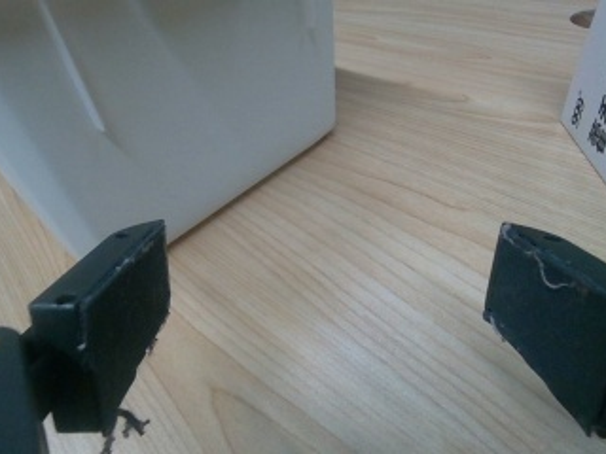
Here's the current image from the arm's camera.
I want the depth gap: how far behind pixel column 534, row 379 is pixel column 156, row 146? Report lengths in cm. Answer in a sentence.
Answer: My estimate is 2.5 centimeters.
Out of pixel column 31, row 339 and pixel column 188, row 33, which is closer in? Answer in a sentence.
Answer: That's pixel column 31, row 339.
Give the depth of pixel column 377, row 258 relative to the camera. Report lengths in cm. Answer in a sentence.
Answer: I'd estimate 17.1 centimeters.
